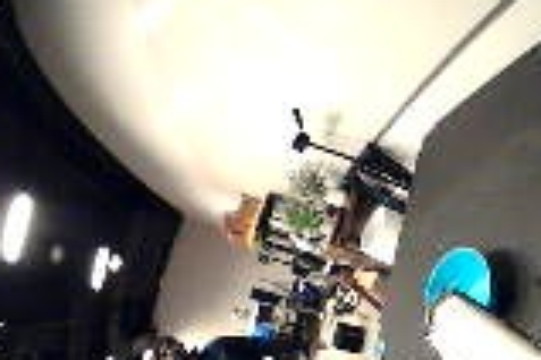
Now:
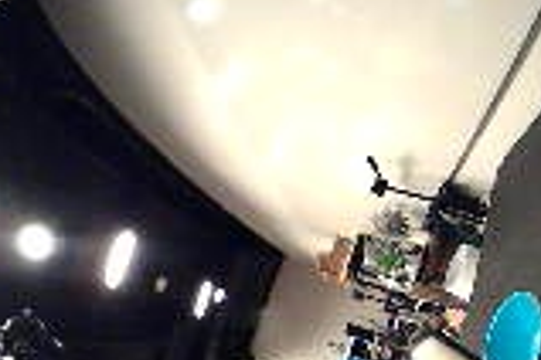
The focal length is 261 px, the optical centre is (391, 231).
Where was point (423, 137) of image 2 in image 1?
[354, 96]
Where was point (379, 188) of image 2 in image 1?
[300, 143]
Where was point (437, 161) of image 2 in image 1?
[364, 120]
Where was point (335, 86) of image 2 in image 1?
[271, 27]
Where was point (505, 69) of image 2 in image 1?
[455, 41]
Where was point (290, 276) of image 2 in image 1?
[189, 239]
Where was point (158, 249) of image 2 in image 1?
[51, 213]
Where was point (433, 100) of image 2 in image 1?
[375, 57]
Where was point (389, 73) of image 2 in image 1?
[335, 22]
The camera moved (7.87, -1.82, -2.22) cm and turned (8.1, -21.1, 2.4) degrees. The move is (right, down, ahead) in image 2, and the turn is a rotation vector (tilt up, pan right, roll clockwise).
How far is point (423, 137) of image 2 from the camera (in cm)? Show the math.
Same point in image 1: (354, 96)
Lens distortion: too large to triangulate
Depth ≈ 108.4 cm
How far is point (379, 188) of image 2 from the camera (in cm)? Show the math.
Same point in image 1: (300, 143)
Lens distortion: too large to triangulate
Depth ≈ 137.3 cm
